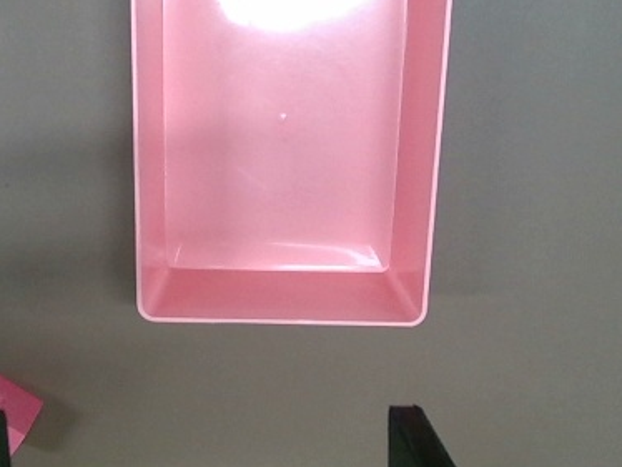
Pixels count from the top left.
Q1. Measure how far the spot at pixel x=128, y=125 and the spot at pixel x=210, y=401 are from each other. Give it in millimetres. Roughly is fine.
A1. 296

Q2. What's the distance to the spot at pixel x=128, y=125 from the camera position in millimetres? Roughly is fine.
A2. 581

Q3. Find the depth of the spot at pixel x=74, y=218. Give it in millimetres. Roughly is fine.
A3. 603

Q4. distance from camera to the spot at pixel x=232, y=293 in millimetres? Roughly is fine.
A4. 580

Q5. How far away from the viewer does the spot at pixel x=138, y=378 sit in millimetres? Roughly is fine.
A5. 659

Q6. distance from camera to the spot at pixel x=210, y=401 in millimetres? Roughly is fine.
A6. 673

